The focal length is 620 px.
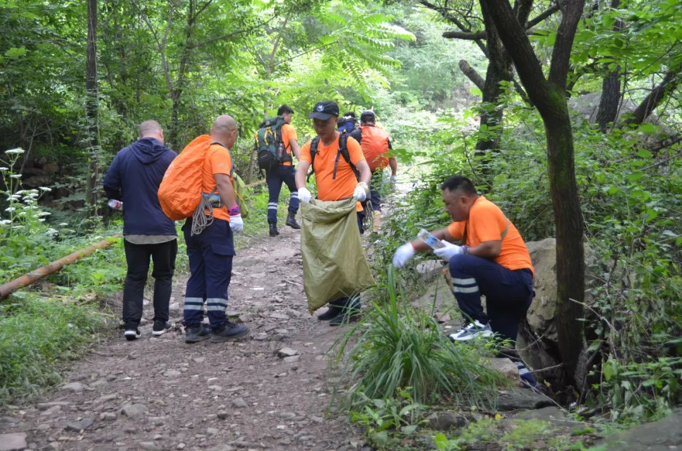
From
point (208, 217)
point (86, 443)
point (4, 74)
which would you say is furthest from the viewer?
point (4, 74)

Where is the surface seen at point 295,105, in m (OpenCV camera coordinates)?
(-1.14, -3.06, 15.66)

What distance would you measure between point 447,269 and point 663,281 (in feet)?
5.91

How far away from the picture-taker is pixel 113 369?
5.04 meters

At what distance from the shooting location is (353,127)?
9711 millimetres

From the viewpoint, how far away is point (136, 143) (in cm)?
597

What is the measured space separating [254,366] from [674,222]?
3579 millimetres

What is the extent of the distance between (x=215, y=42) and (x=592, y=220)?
7551 millimetres

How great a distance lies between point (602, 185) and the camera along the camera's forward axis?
5500mm

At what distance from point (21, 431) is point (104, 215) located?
6763mm

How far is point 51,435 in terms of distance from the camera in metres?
3.75

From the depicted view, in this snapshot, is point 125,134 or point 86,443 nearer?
point 86,443

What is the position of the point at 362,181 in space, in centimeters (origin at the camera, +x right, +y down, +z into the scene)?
(21, -43, 602)

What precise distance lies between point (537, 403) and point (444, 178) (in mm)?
3505

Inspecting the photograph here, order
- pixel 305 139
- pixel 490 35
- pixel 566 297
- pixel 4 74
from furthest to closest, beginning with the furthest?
pixel 305 139, pixel 4 74, pixel 490 35, pixel 566 297

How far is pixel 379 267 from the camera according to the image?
6.85 metres

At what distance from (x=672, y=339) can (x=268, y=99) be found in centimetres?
952

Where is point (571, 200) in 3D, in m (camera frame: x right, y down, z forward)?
(1.56, -0.17, 4.18)

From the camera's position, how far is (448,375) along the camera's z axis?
3773 millimetres

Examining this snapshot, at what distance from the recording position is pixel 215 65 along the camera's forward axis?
37.4 feet

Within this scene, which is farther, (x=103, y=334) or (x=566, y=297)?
(x=103, y=334)

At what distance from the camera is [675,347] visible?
4.07 m

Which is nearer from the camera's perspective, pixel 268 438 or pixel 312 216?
pixel 268 438
